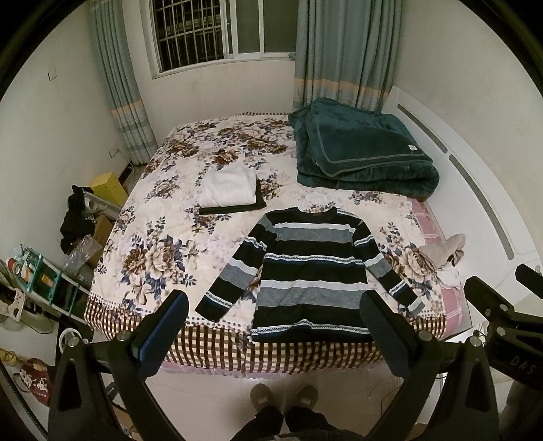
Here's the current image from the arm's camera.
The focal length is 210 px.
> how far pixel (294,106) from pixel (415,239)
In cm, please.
approximately 149.2 centimeters
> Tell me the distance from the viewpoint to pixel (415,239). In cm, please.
approximately 88.0 centimeters
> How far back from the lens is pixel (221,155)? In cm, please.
approximately 125.2 centimeters
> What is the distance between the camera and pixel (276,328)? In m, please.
approximately 0.644 meters
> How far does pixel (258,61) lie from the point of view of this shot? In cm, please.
approximately 134.8 centimeters
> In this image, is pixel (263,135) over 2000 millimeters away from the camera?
no
